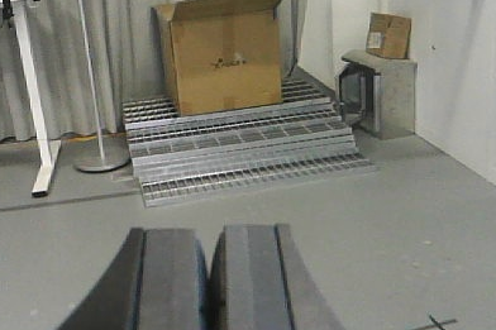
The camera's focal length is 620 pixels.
1. What's the minimum gripper opening that fits around the cardboard box at (390,30)?
about 0.20 m
